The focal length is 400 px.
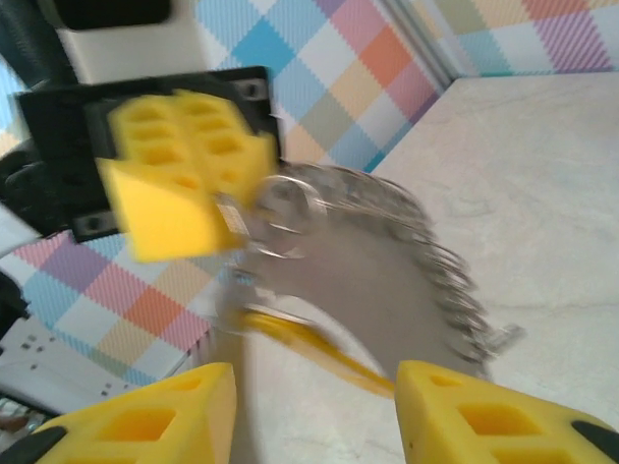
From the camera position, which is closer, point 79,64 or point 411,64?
point 79,64

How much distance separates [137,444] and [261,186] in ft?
0.255

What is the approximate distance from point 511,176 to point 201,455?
1.773 ft

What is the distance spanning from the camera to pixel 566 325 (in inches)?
14.01

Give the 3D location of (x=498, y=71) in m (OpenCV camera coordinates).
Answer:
(0.337, -0.286, 0.709)

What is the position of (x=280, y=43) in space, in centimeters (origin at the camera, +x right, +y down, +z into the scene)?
(-5.3, -34.4, 72.5)

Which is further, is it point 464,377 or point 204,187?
point 204,187

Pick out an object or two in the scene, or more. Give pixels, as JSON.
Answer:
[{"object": "key", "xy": [313, 346]}, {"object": "keyring", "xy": [394, 262]}]

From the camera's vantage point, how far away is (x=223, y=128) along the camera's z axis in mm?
132

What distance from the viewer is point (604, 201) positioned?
15.91 inches

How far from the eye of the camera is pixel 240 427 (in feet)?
1.903

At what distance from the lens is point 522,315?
15.37 inches

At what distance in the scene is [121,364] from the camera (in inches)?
32.55

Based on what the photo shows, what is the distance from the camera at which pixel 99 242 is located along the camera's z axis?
0.734 meters

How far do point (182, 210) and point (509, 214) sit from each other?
46.5 centimetres

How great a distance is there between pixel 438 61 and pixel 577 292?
23.37 inches

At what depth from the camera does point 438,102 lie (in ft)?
2.549

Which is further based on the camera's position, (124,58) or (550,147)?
(550,147)
